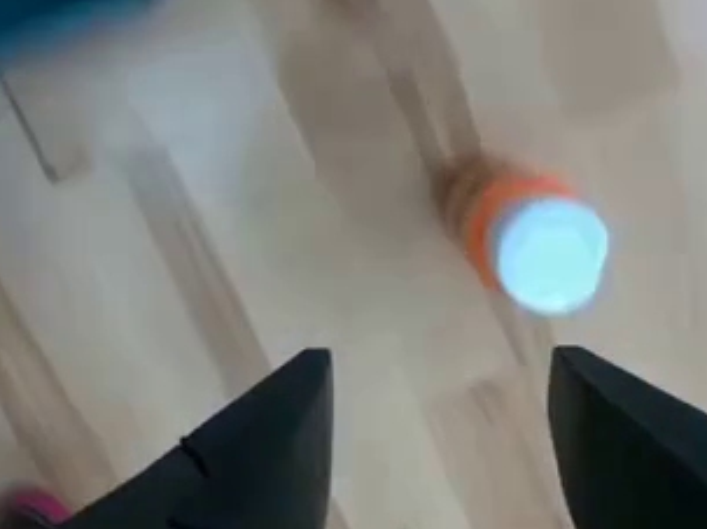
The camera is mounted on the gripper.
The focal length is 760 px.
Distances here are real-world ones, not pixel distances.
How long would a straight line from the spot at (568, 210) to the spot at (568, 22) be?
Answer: approx. 114 mm
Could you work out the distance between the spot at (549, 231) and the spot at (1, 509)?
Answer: approx. 237 mm
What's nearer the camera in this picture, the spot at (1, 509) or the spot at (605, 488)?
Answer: the spot at (605, 488)
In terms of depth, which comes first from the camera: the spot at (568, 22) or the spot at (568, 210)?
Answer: the spot at (568, 210)
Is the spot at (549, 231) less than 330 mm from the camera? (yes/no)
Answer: yes
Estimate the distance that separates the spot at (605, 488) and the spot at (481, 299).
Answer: approx. 195 mm
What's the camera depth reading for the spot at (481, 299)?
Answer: approx. 280 mm
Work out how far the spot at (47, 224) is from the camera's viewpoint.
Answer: approx. 273 mm
